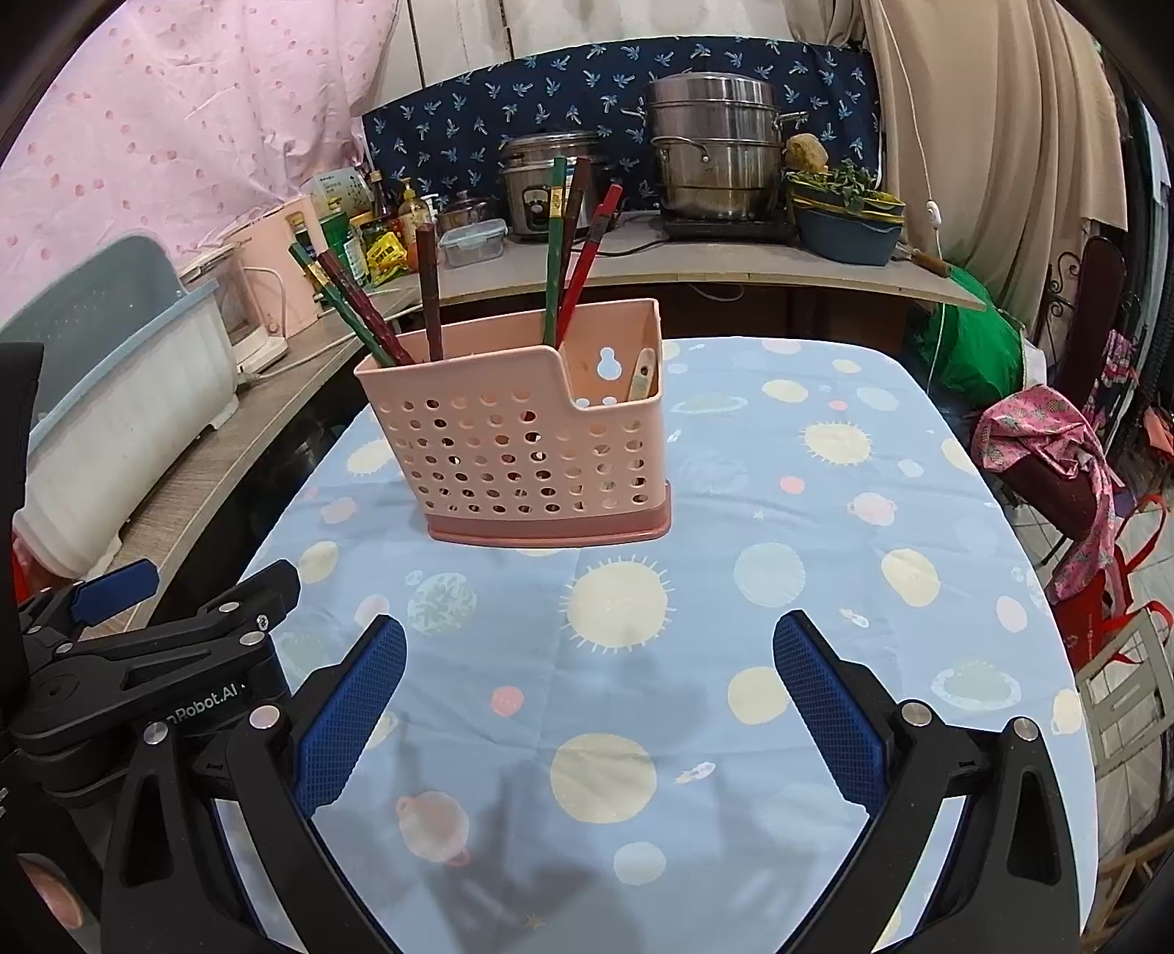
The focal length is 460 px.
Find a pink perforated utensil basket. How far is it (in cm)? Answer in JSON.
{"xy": [519, 442], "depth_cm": 26.3}
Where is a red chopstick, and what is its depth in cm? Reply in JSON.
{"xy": [609, 203], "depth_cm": 22.6}
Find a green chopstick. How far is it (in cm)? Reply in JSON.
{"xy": [560, 164], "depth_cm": 20.7}
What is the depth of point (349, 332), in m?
0.58
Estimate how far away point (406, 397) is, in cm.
25.2
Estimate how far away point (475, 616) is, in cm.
28.3
